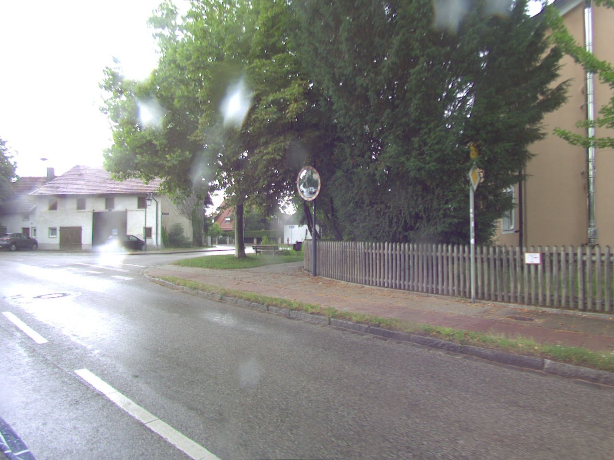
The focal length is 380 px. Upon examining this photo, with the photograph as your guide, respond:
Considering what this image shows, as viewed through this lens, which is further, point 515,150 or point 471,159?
point 515,150

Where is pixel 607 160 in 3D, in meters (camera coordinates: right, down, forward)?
(8.58, -1.93, 11.24)

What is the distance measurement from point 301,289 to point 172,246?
3064 centimetres

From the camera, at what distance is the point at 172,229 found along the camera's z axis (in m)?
37.2

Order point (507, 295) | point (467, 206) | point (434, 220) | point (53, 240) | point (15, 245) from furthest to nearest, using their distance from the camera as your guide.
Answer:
point (53, 240), point (15, 245), point (434, 220), point (467, 206), point (507, 295)

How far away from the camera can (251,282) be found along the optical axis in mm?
10361

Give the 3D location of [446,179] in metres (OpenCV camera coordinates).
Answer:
(2.66, -0.93, 7.41)

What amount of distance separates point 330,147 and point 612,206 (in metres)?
8.29

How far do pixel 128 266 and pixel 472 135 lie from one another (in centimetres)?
1569

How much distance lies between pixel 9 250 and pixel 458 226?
37.2 m

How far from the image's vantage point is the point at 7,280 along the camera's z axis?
12.7 m

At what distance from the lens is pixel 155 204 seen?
35071mm

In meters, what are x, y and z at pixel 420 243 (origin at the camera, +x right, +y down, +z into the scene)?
(2.51, 0.30, 8.59)

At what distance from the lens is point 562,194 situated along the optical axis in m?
11.5

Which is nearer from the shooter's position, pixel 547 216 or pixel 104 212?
pixel 547 216

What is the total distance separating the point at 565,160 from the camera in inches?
453

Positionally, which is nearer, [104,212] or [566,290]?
[566,290]

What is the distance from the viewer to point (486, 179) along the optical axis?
7612 millimetres

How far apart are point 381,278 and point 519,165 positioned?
394 cm

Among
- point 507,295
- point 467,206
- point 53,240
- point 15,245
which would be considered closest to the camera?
point 507,295

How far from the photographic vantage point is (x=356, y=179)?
8965 mm

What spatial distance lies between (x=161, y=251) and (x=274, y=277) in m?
23.9

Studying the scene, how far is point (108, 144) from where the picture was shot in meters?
16.5
